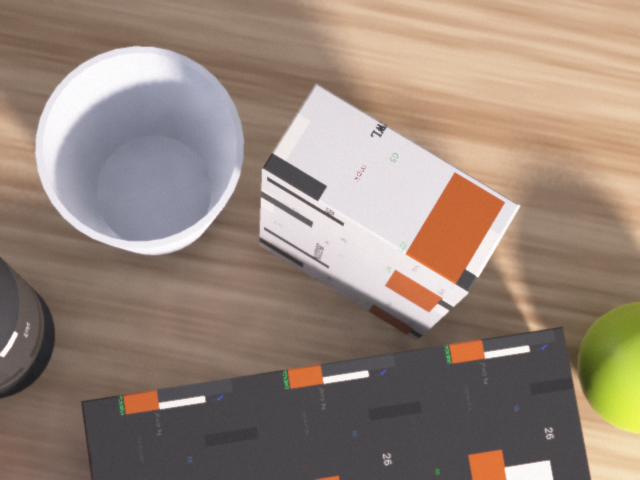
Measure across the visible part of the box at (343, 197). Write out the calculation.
True span ≈ 8.9 cm
Edge pixels: (271, 154), (476, 277)
Apparent span = √((476 − 271)² + (277 − 154)²) = 239 px
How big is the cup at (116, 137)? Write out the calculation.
True span ≈ 8.7 cm
Edge pixels: (44, 109), (235, 185)
Apparent span = √((235 − 44)² + (185 − 109)²) = 206 px
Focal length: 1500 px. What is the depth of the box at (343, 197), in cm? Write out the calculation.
Distance = focal length × true span ÷ apparent span = 1500 × 8.9 ÷ 239 = 55.9 cm
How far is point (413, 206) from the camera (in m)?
0.558
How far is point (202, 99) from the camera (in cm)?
66.8
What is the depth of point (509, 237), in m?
0.739
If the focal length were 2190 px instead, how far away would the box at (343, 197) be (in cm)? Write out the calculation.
Distance = focal length × true span ÷ apparent span = 2190 × 8.9 ÷ 239 = 81.6 cm
